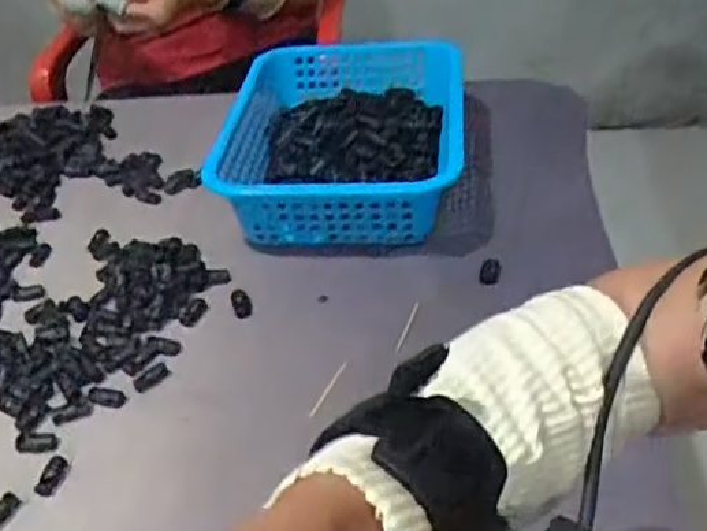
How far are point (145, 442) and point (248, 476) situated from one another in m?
0.083

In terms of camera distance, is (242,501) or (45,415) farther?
(45,415)

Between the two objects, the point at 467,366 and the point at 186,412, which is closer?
the point at 467,366

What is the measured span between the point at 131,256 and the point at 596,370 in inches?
20.52

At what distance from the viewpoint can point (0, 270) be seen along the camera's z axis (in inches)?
28.82

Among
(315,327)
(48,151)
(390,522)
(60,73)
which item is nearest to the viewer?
(390,522)

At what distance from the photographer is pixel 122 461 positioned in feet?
1.840

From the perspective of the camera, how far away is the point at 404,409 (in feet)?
0.788

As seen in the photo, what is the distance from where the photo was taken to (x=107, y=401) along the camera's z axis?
0.605 meters

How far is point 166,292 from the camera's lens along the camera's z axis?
2.251 feet

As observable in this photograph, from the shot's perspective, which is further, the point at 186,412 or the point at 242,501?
the point at 186,412

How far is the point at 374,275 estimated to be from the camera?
0.705 m

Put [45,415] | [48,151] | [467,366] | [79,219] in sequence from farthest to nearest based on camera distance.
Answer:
[48,151] > [79,219] > [45,415] > [467,366]

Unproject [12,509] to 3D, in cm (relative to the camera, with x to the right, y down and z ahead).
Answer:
(-22.2, 15.9, 53.2)

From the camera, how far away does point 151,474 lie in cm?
55.3

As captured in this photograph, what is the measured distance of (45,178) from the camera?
84.9 cm

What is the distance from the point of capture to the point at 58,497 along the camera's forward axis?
0.535m

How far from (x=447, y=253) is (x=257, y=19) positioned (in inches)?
21.25

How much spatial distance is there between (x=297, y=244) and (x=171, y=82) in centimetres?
52.8

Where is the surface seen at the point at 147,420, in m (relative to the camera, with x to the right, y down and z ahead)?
(-0.148, 0.111, 0.588)

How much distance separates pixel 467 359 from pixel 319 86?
0.700 meters

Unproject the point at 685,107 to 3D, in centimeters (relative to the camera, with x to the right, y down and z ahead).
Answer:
(77.1, -36.7, 195.8)

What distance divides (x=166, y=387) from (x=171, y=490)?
0.097 metres
